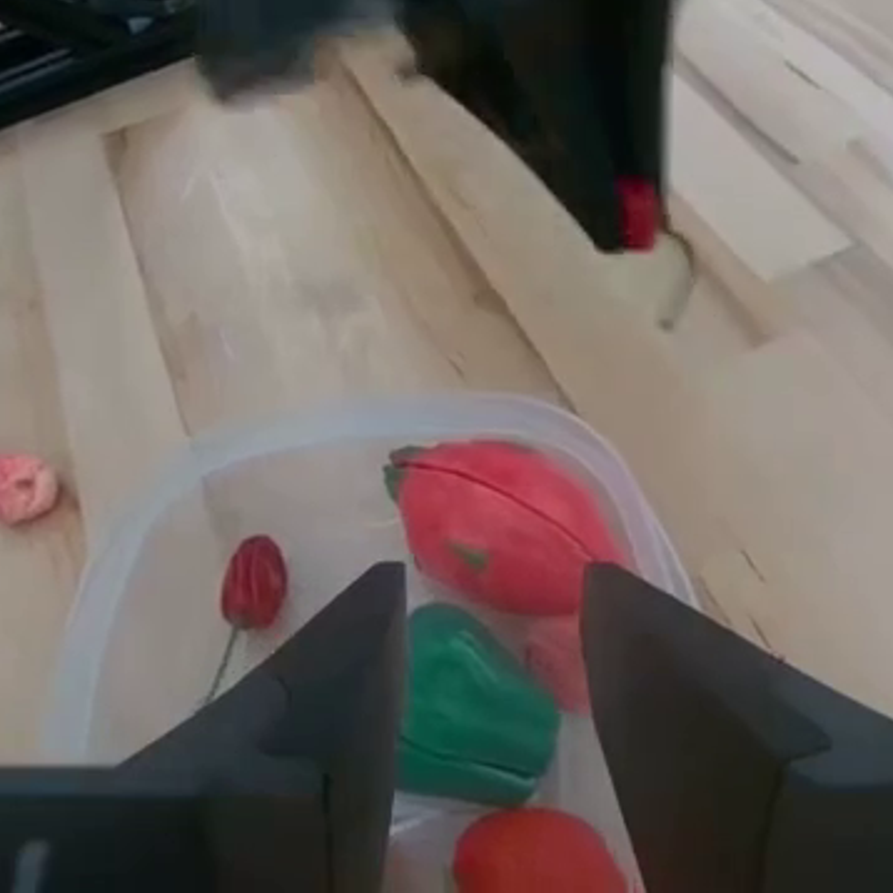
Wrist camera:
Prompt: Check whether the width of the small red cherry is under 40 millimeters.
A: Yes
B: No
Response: A

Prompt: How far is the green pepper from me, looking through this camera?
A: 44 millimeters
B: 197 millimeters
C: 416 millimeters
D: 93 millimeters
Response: B

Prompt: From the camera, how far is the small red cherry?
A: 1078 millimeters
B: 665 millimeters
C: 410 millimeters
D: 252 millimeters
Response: D

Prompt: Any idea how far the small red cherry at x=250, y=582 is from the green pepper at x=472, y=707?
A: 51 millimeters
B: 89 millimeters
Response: B

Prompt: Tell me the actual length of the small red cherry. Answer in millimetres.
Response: 29 millimeters

